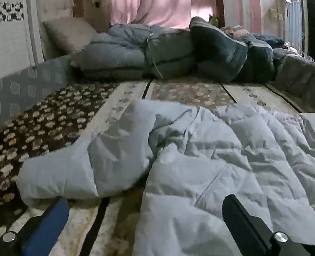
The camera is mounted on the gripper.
From the lens, the point at (21, 251) is about 5.2cm away.
By my estimate, the pale grey-blue quilted puffer jacket at (221, 170) is 32.1cm from the camera.
The point at (244, 7) lies at roughly 171.6cm from the camera.
From where the picture was taken, the point at (106, 11) is about 180.9cm away.
Looking at the point at (276, 179) and the point at (192, 94), what sits nearer the lens is the point at (276, 179).
The pale grey-blue quilted puffer jacket at (221, 170) lies at a distance from the point at (21, 251) of about 32.0cm.
Along the camera's viewing axis, the point at (221, 156) is 35.8cm out.
The point at (123, 173) lies at a distance from the point at (276, 179) of about 28.0cm.
